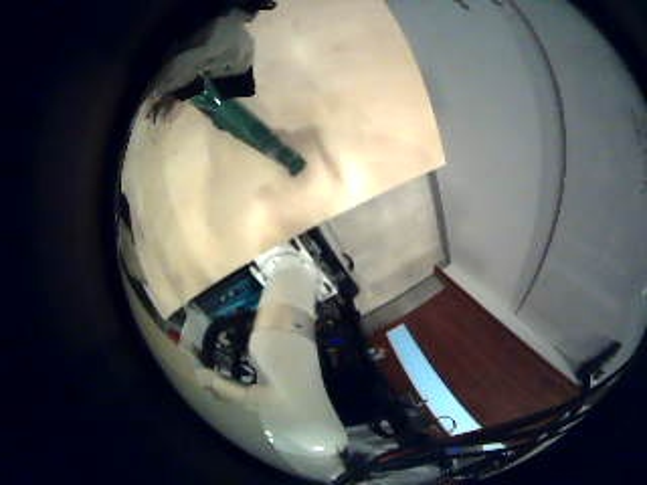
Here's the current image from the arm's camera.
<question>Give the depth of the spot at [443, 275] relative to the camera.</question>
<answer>Approximately 135.2 cm.</answer>
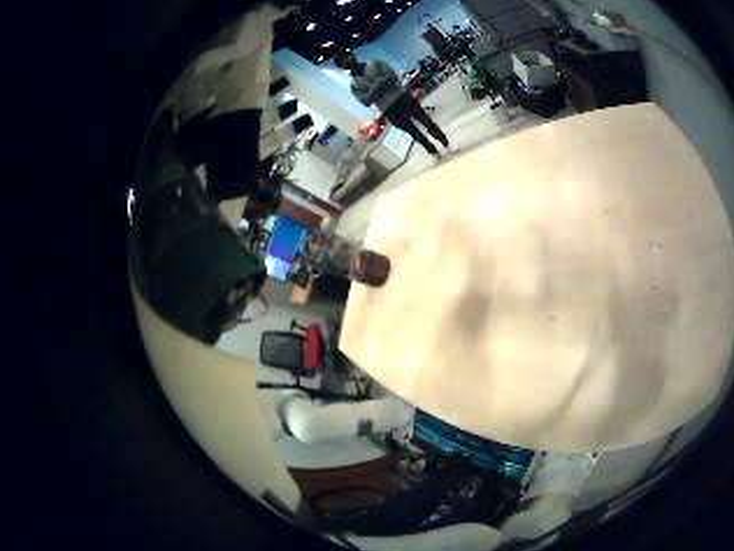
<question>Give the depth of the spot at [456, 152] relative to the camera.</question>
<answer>Approximately 148.6 cm.</answer>
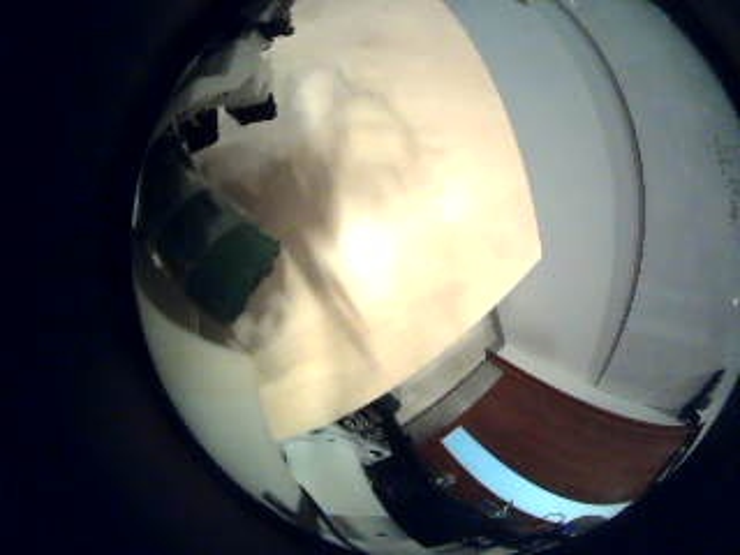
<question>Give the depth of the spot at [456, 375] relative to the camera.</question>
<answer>Approximately 115.9 cm.</answer>
